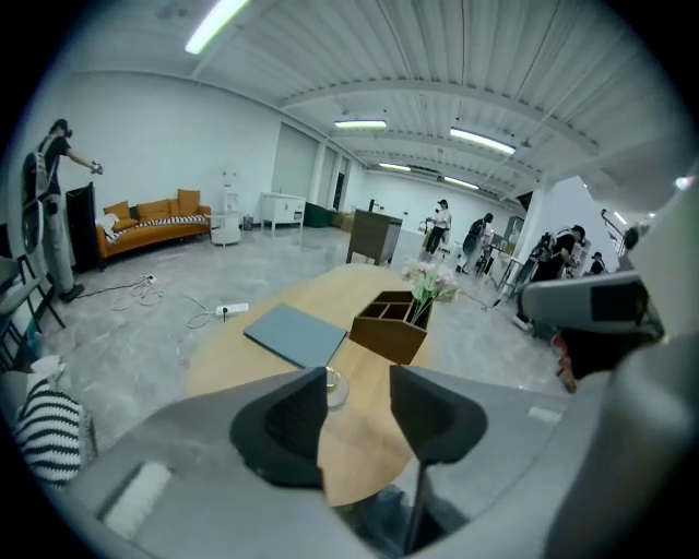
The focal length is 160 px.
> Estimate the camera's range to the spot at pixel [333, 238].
About 3.48 metres.
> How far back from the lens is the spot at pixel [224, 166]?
It's about 2.06 metres away.
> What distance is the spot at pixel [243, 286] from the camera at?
I'd say 1.26 metres.
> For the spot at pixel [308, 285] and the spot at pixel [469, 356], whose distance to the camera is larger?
The spot at pixel [469, 356] is more distant.
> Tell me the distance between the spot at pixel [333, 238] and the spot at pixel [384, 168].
Roughly 3.22 metres.
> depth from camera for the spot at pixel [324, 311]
Maybe 0.49 metres.
